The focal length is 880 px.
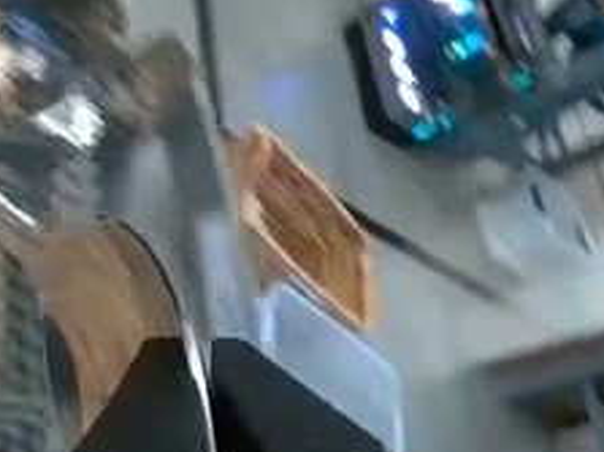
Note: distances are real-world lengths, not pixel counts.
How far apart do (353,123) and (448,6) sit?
1.836 ft

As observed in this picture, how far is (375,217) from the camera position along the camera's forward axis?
9.624 ft

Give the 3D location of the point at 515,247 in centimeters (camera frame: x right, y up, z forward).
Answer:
(78.7, -8.4, 362.5)

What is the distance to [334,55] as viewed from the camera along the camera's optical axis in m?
3.20

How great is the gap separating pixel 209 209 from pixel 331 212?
1.98m

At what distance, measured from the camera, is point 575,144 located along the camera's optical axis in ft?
12.53

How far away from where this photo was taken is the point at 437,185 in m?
3.49

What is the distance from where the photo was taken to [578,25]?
3363 mm

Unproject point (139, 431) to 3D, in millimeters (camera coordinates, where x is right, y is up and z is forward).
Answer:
(-14, -18, 77)

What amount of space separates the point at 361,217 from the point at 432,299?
1.317 ft

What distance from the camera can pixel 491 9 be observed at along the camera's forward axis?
3.17 meters

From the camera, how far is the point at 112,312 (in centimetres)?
12.2

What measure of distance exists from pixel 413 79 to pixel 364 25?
29.4 cm

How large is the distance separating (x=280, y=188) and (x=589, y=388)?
1.46m

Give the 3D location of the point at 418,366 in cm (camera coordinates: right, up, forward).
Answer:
(32.9, -42.2, 276.5)

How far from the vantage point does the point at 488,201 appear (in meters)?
3.71

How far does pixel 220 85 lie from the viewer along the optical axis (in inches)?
97.05

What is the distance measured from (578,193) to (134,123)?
14.025 feet
